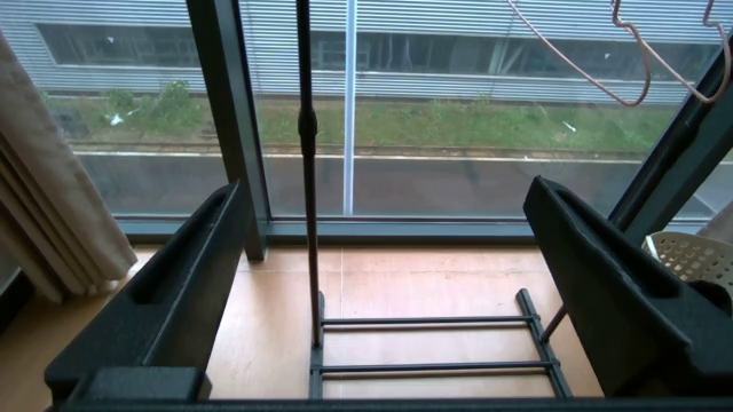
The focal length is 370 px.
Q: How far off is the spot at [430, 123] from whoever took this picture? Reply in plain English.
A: Depth: 1.251 m.
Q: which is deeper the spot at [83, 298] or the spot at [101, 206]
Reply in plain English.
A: The spot at [83, 298], it's more distant.
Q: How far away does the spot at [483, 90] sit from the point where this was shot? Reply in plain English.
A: 1.190 m, roughly.
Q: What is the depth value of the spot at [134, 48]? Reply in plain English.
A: The spot at [134, 48] sits about 1.048 m away.
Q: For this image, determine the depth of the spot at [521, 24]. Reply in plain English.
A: It's 1.066 m away.
